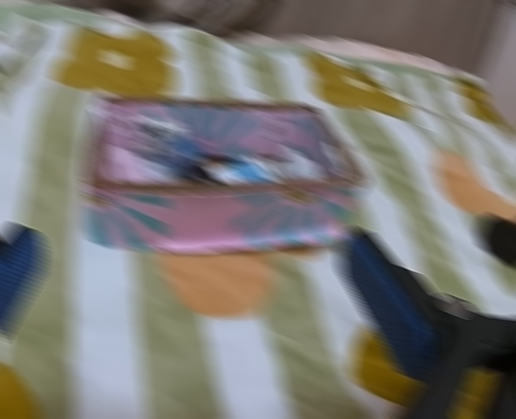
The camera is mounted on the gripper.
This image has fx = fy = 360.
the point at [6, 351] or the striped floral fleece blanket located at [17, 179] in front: the point at [6, 351]
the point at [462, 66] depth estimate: 122.0 centimeters
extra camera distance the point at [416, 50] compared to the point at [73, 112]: 62.9 centimeters
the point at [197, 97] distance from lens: 65.9 centimeters
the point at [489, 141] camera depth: 83.6 centimeters
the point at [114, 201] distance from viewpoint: 35.3 centimeters
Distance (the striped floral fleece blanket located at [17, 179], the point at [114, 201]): 20.0 centimeters
